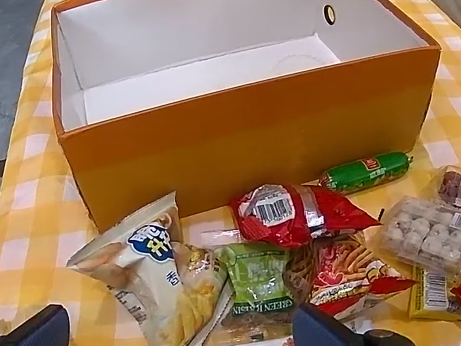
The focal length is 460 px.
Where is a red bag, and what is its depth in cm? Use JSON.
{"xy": [275, 214], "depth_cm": 28.1}
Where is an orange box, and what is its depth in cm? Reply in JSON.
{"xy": [166, 58], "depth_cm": 49.9}
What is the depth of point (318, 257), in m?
0.288
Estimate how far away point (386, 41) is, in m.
0.377
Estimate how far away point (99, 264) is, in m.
0.286
